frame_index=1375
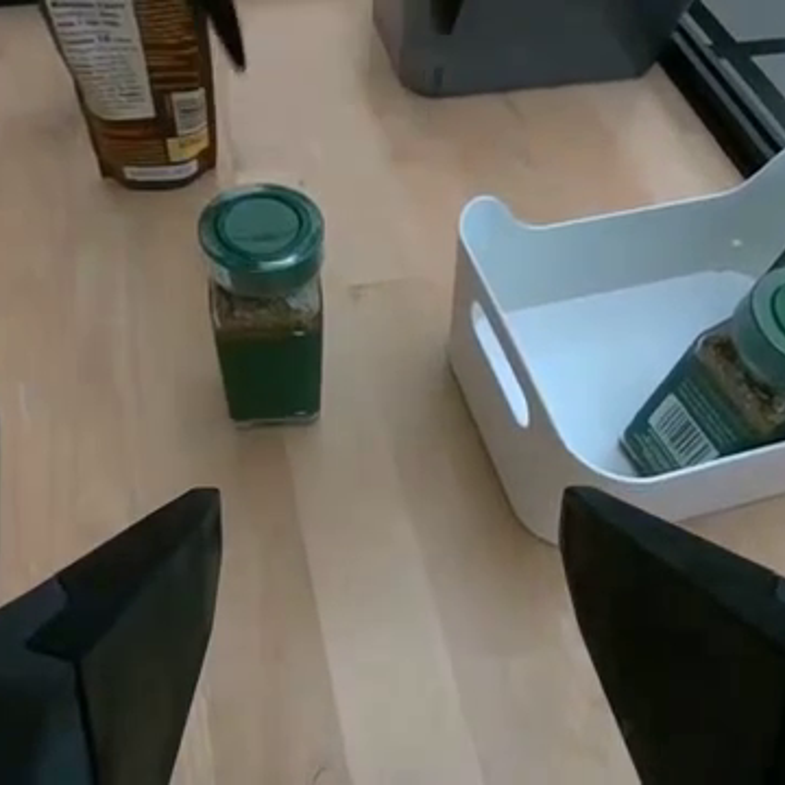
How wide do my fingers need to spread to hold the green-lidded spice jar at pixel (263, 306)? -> 1.6 inches
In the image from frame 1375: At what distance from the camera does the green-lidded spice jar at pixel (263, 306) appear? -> 10.1 inches
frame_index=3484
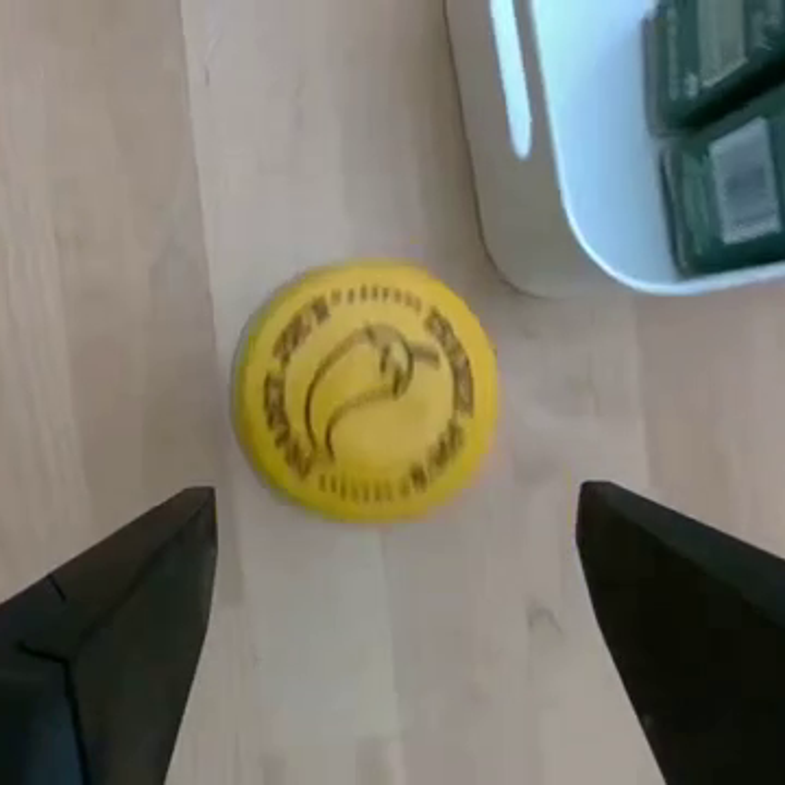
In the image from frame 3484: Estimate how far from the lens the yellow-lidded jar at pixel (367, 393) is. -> 4.9 inches
